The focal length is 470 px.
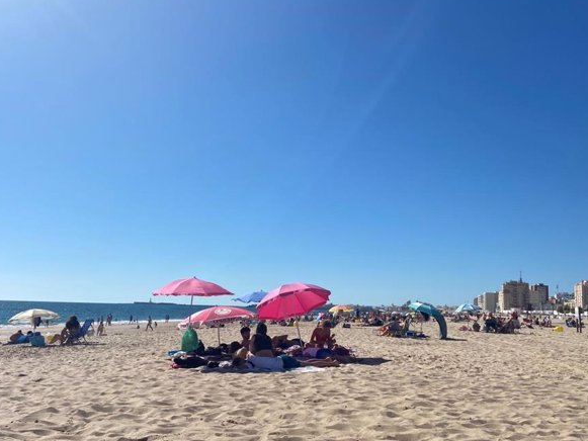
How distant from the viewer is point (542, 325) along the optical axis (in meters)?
37.1

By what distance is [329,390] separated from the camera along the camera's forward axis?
21.6 ft

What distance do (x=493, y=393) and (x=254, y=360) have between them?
14.5ft

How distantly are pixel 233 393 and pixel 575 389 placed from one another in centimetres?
506

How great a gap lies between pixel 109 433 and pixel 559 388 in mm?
6279

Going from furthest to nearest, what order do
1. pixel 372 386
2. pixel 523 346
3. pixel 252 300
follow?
pixel 252 300 > pixel 523 346 > pixel 372 386

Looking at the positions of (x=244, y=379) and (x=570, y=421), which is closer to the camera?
(x=570, y=421)

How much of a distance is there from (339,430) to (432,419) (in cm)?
111

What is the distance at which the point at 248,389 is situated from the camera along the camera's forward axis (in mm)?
6825

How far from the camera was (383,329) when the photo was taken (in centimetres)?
2084

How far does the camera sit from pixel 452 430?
14.7 ft

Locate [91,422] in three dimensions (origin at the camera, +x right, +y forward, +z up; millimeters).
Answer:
(-2102, 4913, -2107)

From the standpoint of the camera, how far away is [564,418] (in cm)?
498

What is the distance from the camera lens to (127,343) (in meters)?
18.8

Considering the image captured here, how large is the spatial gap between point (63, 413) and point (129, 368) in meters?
4.40

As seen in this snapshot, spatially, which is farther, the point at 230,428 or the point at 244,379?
the point at 244,379

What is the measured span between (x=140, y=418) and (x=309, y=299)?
18.2 ft

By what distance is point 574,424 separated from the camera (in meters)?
4.70

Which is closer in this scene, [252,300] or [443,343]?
[443,343]

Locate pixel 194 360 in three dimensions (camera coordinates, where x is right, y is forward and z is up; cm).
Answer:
(-196, 933, -279)

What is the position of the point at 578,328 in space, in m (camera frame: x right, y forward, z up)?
(19.69, 31.70, -7.50)

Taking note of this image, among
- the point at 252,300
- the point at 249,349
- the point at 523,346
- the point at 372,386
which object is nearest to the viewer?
the point at 372,386

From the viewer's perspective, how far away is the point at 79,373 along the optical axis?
902 cm
